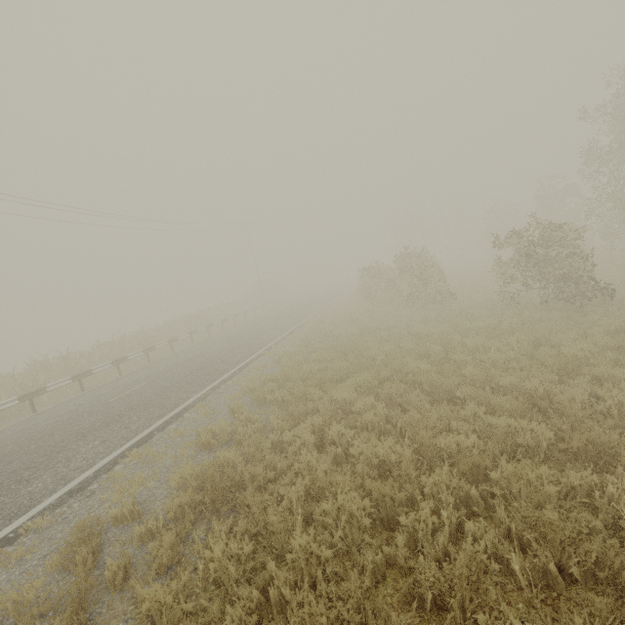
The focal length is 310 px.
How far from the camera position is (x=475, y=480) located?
4367 mm

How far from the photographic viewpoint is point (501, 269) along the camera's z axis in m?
12.7

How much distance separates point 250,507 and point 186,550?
39.4 inches

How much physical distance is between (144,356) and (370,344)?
15.1 meters

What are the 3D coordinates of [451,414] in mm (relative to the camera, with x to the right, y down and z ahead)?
(2712, 1989, 6090)

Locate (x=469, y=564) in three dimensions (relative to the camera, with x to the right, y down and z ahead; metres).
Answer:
(1.65, 2.65, 3.28)

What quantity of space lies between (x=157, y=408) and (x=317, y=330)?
7920 mm

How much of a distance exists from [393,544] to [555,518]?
5.70 ft

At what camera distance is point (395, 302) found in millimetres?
20578

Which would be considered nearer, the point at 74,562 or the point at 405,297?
the point at 74,562

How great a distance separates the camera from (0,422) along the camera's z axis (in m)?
12.5

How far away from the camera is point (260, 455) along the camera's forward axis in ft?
19.0

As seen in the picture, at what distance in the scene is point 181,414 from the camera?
9.16m

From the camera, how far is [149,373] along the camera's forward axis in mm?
14422

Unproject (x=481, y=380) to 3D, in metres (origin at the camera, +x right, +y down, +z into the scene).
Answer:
(3.83, 1.54, 7.07)

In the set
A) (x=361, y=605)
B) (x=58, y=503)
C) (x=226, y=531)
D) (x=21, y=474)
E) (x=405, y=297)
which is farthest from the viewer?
(x=405, y=297)

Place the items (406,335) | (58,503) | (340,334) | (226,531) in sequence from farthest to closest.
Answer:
(340,334), (406,335), (58,503), (226,531)

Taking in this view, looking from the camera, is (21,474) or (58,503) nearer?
(58,503)

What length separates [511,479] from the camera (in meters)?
4.05

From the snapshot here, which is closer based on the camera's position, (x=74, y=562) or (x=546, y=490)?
(x=546, y=490)

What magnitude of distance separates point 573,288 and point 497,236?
340cm
